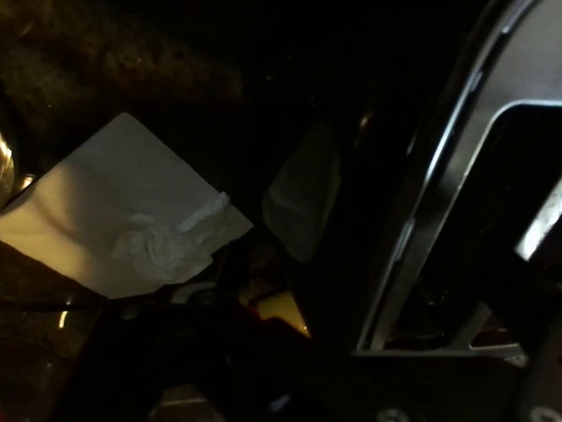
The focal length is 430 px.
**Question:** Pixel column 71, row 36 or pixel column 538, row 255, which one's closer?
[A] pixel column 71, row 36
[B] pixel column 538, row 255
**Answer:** B

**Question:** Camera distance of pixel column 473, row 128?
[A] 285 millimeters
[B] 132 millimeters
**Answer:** B

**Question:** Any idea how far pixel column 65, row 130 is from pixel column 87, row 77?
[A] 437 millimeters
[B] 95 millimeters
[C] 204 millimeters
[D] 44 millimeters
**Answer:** D

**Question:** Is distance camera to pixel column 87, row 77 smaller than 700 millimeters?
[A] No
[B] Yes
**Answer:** B

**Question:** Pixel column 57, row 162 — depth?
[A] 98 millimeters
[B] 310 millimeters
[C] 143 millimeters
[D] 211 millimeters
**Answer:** B

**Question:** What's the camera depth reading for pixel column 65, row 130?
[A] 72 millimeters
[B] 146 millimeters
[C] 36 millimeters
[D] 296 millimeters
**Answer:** D

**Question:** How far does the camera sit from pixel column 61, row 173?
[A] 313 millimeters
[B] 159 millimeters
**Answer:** A

